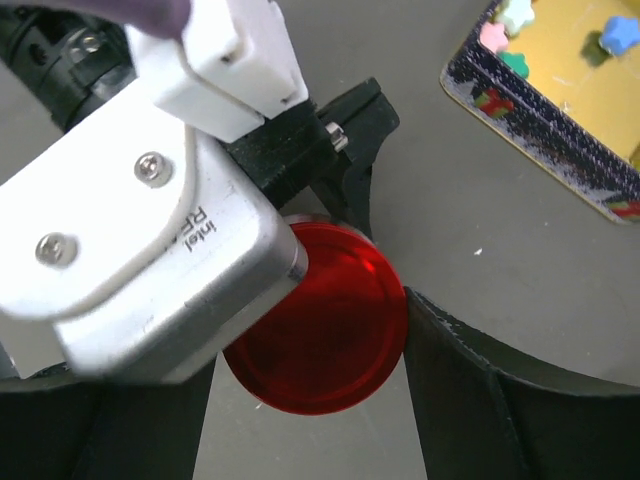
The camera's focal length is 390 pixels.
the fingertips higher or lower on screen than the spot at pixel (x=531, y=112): lower
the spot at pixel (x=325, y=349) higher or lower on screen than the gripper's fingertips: lower
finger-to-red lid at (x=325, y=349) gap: 2.4 cm
